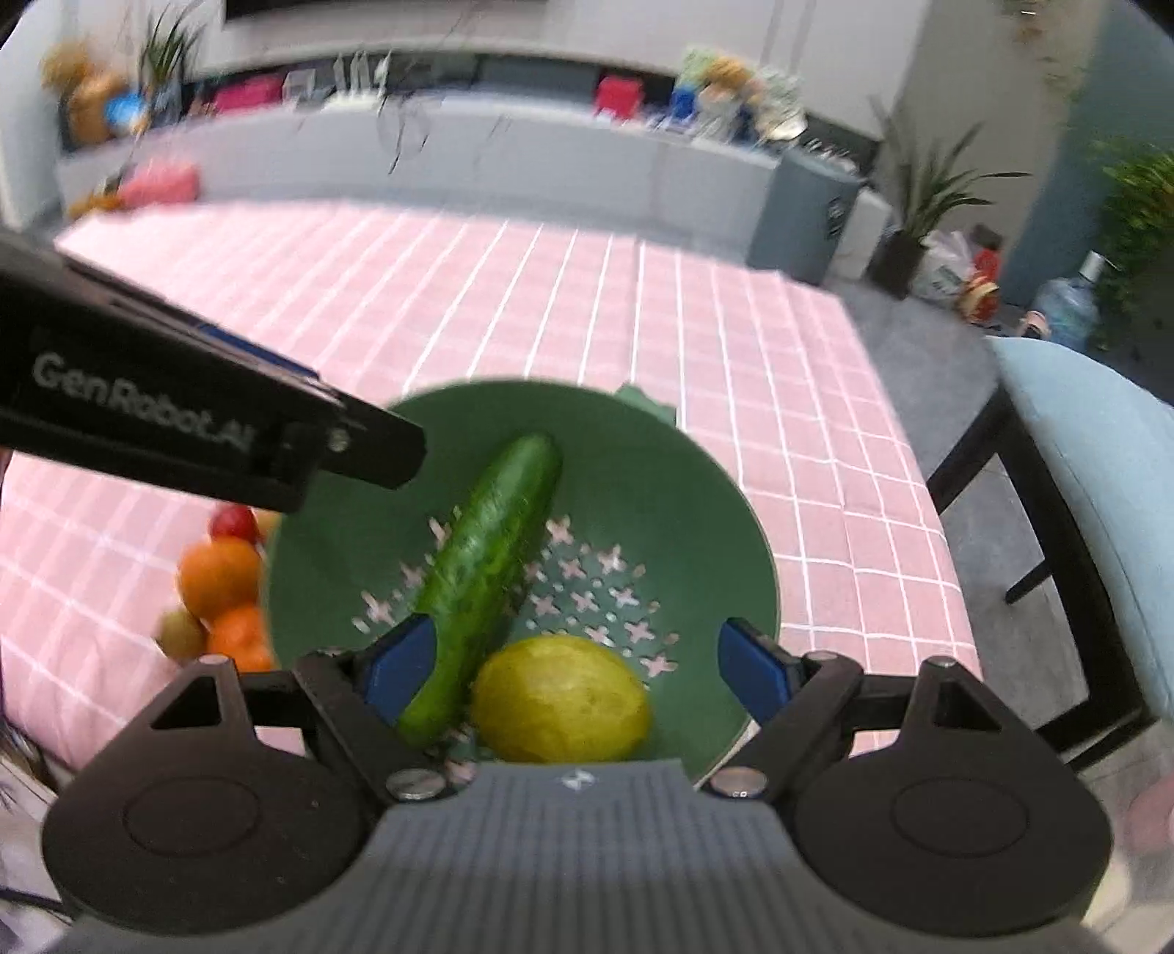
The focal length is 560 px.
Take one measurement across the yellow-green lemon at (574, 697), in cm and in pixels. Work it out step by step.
True size ≈ 6.3 cm
Edge pixels: (470, 697), (649, 697)
Size in the image = 649 - 470 = 179 px
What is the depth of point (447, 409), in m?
0.246
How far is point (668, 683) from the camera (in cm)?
22.2
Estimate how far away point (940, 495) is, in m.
0.575
